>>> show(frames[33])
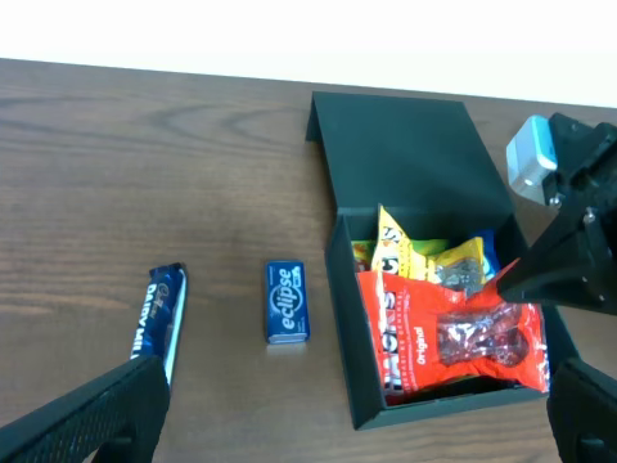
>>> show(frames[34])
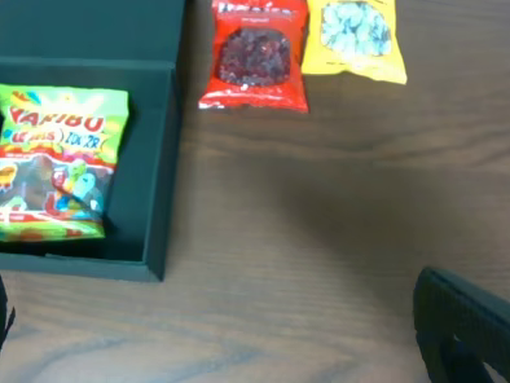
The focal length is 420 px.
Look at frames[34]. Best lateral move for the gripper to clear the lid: right.
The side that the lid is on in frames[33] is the right.
